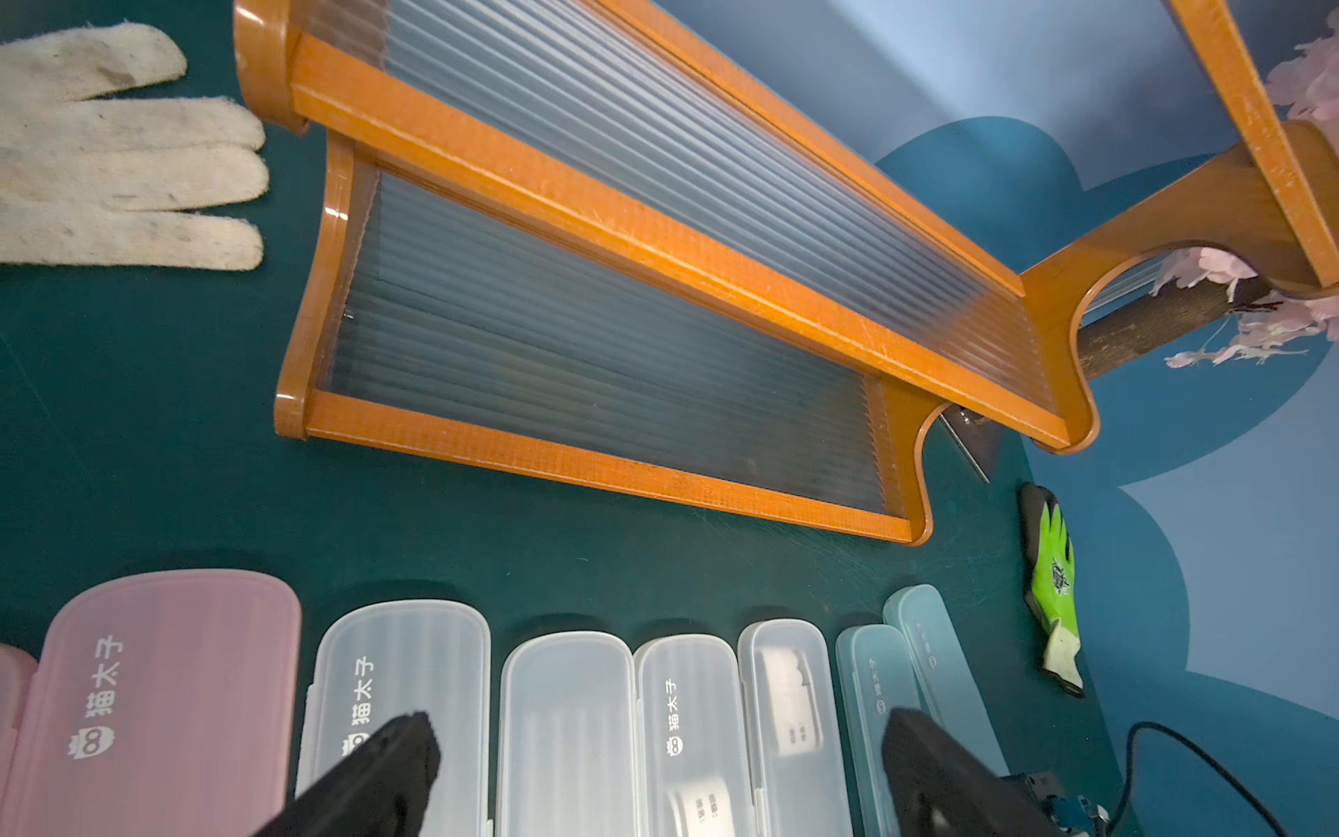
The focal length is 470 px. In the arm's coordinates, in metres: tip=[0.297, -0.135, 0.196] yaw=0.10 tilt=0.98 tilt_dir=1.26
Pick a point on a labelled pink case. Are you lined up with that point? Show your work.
Labelled pink case: at (155, 730)
Going straight down, the gripper lands at: (486, 688)
Offset right in the image ≈ -0.117 m
Offset up in the image ≈ -0.010 m
Image right, in the arm's axes = (cos(yaw), sin(yaw)) = (cos(0.10), sin(0.10)) = (0.995, 0.100)
Image up, in the arm's axes = (-sin(yaw), cos(yaw)) = (-0.100, 0.995)
Move = offset right × image right + offset up × image up = -0.117 × (0.995, 0.100) + (-0.010) × (-0.100, 0.995) = (-0.115, -0.022) m
Target = tip + move = (0.297, -0.135) + (-0.115, -0.022) = (0.182, -0.157) m
Length of the move = √((-0.115)² + (-0.022)²) = 0.117 m
Lined up (within 0.02 m)? 0.117 ≥ 0.02, so no
